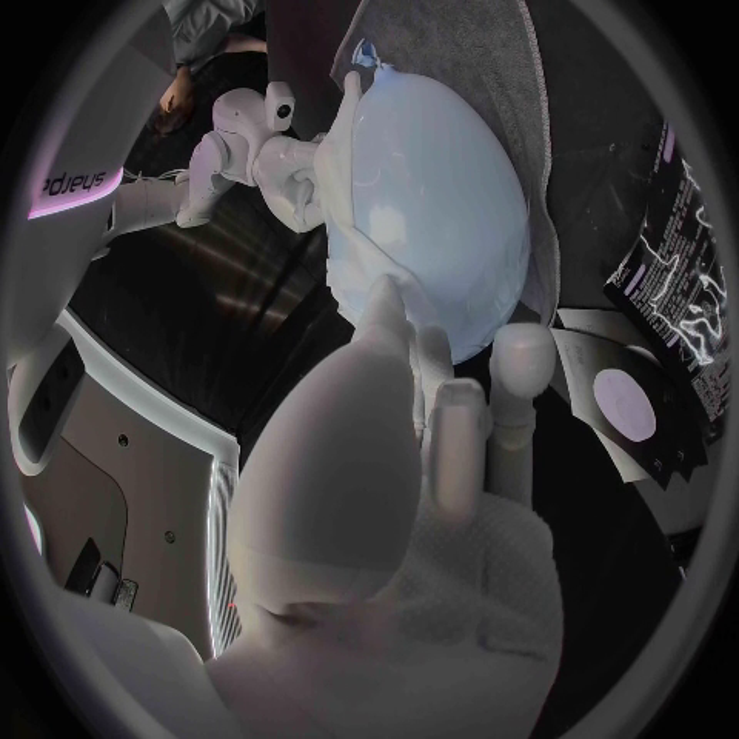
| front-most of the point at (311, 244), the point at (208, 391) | the point at (311, 244) |
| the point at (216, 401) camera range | 1.37m |
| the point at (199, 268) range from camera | 0.88m |
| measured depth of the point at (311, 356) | 1.34m |
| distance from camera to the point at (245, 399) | 1.48m |
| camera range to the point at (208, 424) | 1.41m |
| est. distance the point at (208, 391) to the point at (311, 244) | 1.18m |
